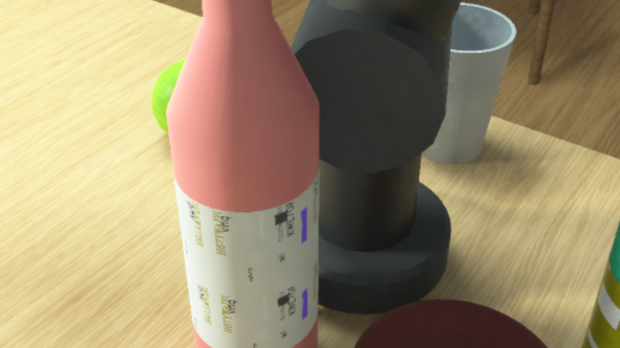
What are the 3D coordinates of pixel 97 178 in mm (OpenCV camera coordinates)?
(-173, 3, 646)

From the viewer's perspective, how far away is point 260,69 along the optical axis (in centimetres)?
35.6

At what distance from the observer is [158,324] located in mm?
526

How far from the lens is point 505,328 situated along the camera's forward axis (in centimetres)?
48.9

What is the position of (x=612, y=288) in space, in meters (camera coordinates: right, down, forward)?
(0.154, 0.058, 0.404)

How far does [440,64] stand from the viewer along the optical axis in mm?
430

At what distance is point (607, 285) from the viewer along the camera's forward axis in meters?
0.410

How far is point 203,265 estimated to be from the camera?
0.420 m

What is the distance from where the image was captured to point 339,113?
444 mm

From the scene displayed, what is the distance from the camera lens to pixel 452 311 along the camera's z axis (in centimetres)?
50.0

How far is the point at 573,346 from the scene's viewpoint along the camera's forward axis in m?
0.511

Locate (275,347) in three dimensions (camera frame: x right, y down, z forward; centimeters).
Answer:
(-1.9, 9.8, 45.3)
